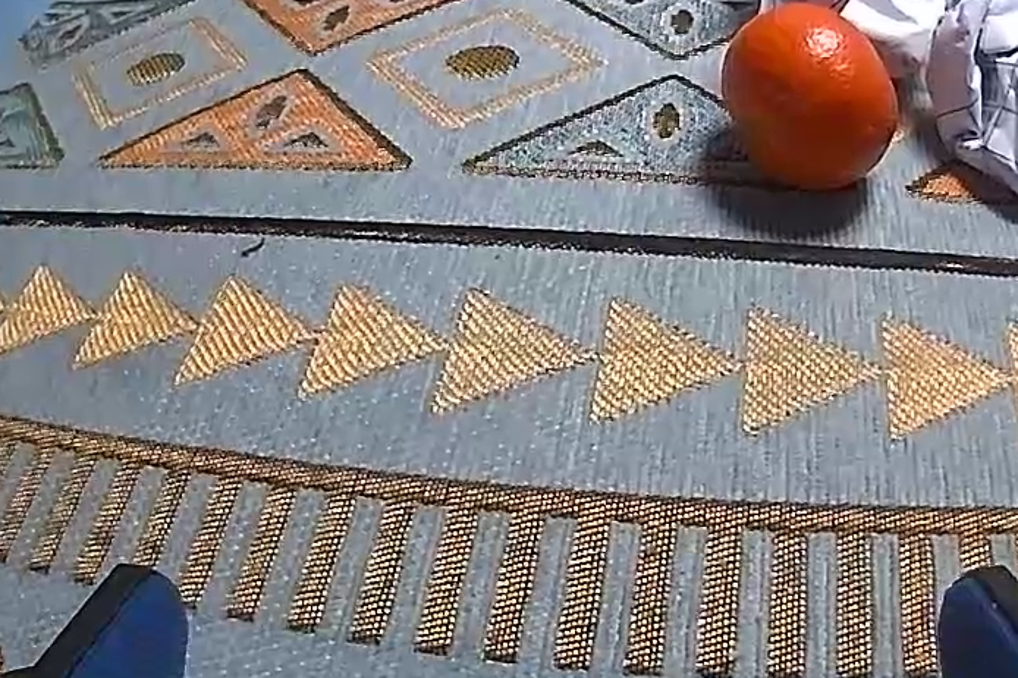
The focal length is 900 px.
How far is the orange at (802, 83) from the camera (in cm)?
18.3
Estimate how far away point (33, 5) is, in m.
0.29
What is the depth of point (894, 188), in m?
0.19
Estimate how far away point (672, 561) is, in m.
0.14
